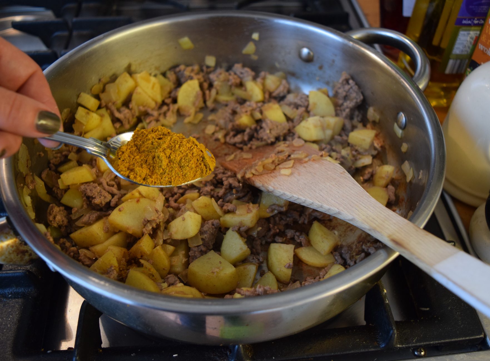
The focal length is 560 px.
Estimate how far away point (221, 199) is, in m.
0.38
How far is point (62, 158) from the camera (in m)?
0.38
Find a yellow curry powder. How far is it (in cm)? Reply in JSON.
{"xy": [163, 157], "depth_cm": 34.1}
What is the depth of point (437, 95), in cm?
43.1
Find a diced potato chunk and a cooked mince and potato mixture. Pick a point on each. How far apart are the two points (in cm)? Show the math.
Diced potato chunk: at (132, 215), depth ≈ 34.9 cm
Cooked mince and potato mixture: at (221, 202), depth ≈ 37.2 cm
Offset across the image ≈ 5.5 cm
Depth offset = 37.2 − 34.9 = 2.3 cm
Straight-line distance = √(offset across the image² + depth offset²) = √(5.5² + 2.3²) = 6.0 cm
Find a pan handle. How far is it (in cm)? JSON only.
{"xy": [400, 45], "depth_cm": 37.3}
